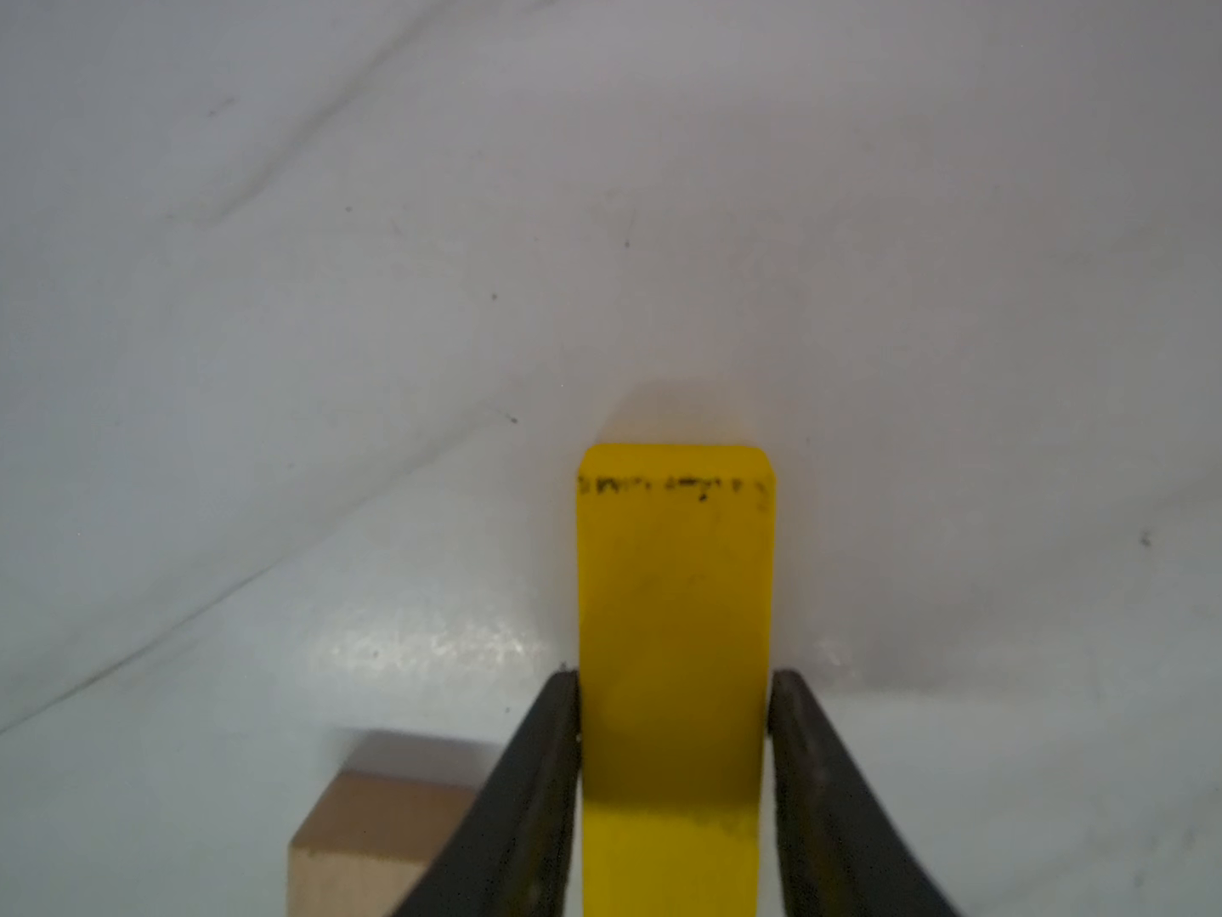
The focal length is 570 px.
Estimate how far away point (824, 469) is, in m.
0.098
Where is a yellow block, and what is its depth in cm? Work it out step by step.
Position in the image: (675, 507)
Endpoints: (580, 680), (767, 680)
Size in pixels = 767 - 580 = 187 px
Real size ≈ 2.8 cm
Distance from the camera = focal length · real size / size in pixels = 570 · 2.8 / 187 = 8.5 cm
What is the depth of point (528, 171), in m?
0.087
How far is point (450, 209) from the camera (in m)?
0.088
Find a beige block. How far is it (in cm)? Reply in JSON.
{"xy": [375, 829], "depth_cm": 9.8}
